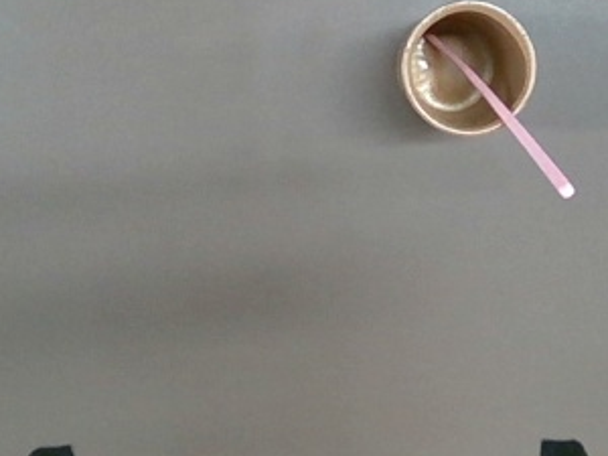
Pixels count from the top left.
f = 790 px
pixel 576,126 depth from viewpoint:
580 millimetres
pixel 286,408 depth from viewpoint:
654 millimetres
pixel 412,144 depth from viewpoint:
596 millimetres
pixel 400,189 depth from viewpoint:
604 millimetres
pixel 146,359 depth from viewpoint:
656 millimetres
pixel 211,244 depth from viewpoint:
629 millimetres
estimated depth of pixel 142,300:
645 millimetres
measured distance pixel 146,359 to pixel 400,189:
248 millimetres
